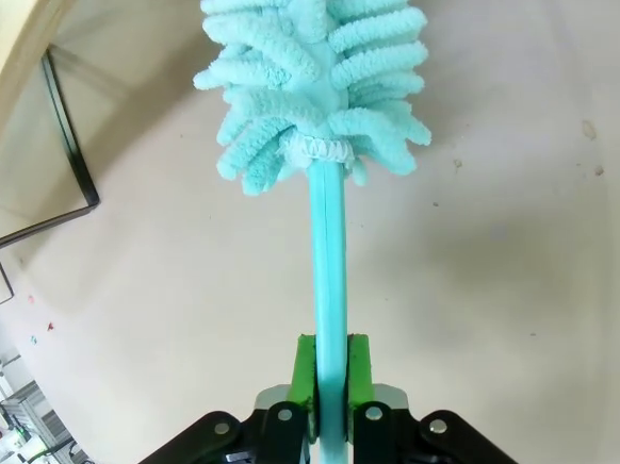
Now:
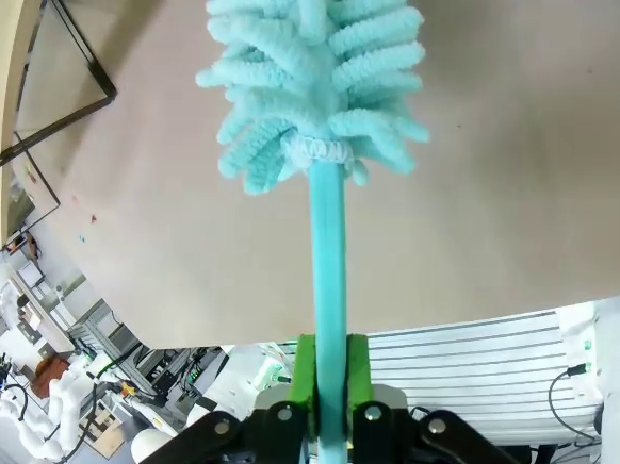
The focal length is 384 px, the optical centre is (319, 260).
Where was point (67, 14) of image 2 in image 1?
[56, 83]
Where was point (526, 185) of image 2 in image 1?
[583, 389]
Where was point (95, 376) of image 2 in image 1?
[26, 460]
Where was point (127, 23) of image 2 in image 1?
[127, 120]
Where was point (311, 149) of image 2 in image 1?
moved
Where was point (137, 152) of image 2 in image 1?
[114, 277]
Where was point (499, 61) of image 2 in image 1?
[592, 267]
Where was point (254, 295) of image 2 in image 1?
hidden
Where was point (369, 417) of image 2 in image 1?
on the gripper
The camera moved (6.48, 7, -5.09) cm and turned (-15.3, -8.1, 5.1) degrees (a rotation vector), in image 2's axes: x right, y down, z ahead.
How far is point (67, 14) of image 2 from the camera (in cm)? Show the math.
Same point in image 1: (56, 83)
Lens distortion: too large to triangulate
Depth by eye ≈ 33.6 cm
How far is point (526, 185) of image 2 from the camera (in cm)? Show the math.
Same point in image 1: (583, 389)
Lens distortion: too large to triangulate
Depth by eye ≈ 24.4 cm
